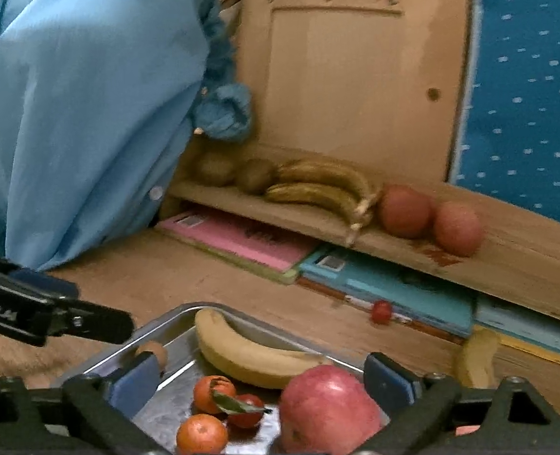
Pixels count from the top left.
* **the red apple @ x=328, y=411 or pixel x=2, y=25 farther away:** pixel x=2, y=25
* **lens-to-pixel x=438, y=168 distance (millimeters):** 448
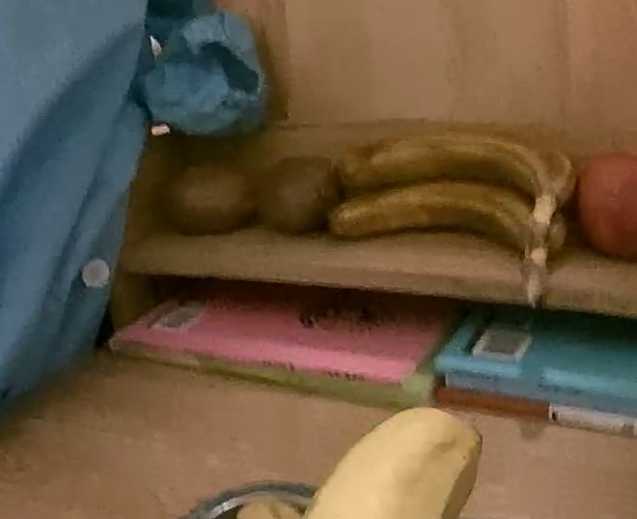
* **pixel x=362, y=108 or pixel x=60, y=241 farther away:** pixel x=362, y=108
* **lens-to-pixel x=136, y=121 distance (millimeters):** 500
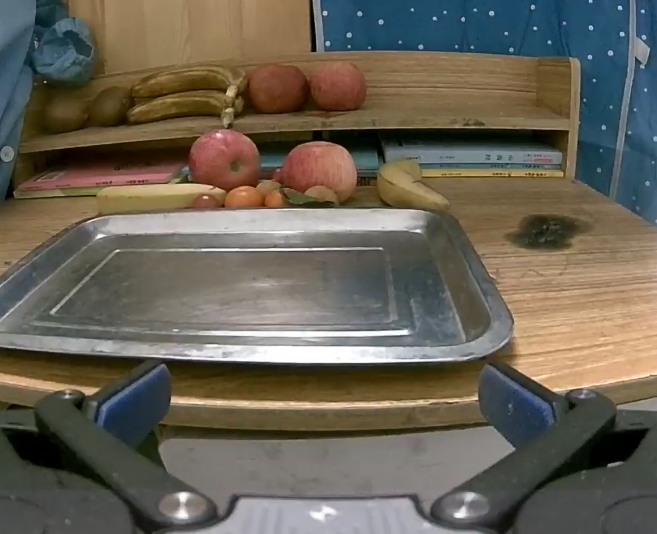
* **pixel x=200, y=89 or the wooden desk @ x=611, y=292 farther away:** pixel x=200, y=89
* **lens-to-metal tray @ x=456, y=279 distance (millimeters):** 266
